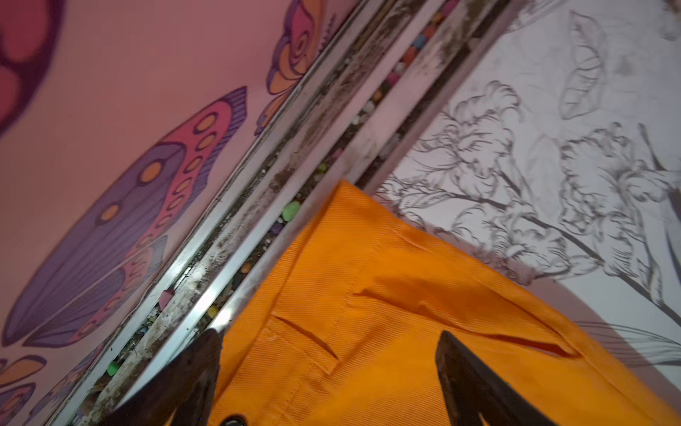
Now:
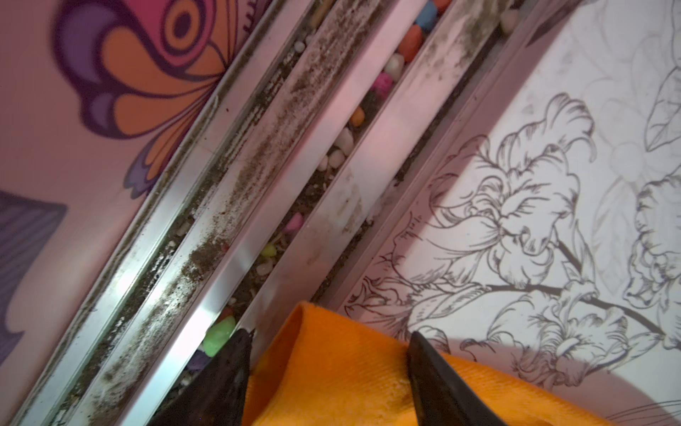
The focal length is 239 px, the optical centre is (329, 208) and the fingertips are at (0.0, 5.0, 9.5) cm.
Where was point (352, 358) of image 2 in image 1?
[363, 209]
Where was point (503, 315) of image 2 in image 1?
[463, 215]
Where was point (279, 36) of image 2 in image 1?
[336, 55]
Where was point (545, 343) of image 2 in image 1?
[497, 244]
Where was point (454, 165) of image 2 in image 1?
[430, 121]
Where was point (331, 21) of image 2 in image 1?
[367, 46]
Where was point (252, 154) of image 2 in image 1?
[315, 120]
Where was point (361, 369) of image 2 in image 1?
[370, 215]
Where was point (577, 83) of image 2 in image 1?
[505, 75]
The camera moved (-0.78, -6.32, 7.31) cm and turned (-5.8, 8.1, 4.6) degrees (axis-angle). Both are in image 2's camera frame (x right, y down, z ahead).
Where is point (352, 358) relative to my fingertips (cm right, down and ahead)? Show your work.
In image 1: (363, 209)
Lens distortion: small
Corrected for the turn = (363, 209) rotated by (5.8, -8.1, -4.6) degrees = (328, 183)
Disparity in y = 183 - 358 = -175 px
Pixels from centre = 183 - 208 = -25 px
Depth = (focal length * move down - pixels from centre * move ahead) / disparity = (239 * (-6.32) - (-25) * 7.31) / (-175) = (-1510.48 - (-182.75)) / (-175) = -1327.73 / (-175) = 7.6 cm
Right of the camera ~ 0.7 cm
Down from the camera ~ 4.4 cm
Offset = (right, down, depth) - fingertips = (0.7, 4.4, 7.6) - (0.0, 5.0, 9.5) = (0.7, -0.6, -1.9) cm
Between the fingers? maybe
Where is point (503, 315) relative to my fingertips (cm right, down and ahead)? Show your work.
In image 1: (463, 215)
Lens distortion: small
Corrected for the turn = (463, 215) rotated by (5.8, -8.1, -4.6) degrees = (421, 182)
Disparity in y = 182 - 315 = -133 px
Pixels from centre = 182 - 208 = -26 px
Depth = (focal length * move down - pixels from centre * move ahead) / disparity = (239 * (-6.32) - (-26) * 7.31) / (-133) = (-1510.48 - (-190.06)) / (-133) = -1320.42 / (-133) = 9.9 cm
Right of the camera ~ 7.2 cm
Down from the camera ~ 4.2 cm
Offset = (right, down, depth) - fingertips = (7.2, 4.2, 9.9) - (0.0, 5.0, 9.5) = (7.2, -0.8, 0.4) cm
Between the fingers? no
